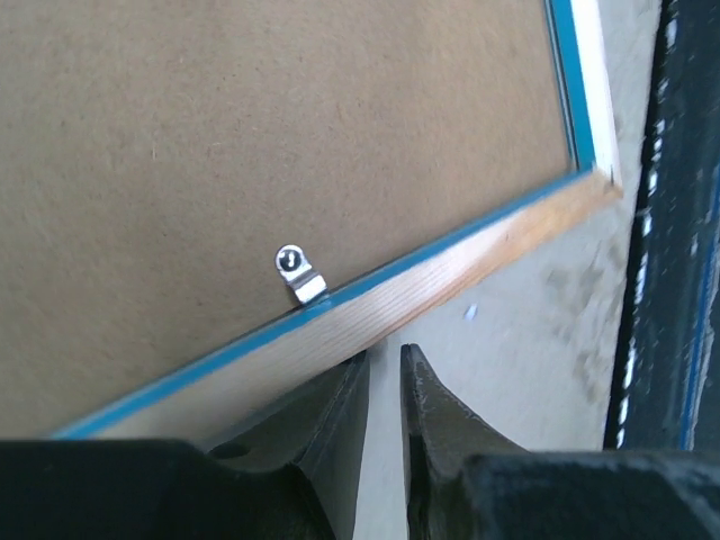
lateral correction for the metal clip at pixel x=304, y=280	2 cm left
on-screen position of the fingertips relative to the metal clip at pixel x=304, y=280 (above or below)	below
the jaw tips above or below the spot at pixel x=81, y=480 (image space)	above
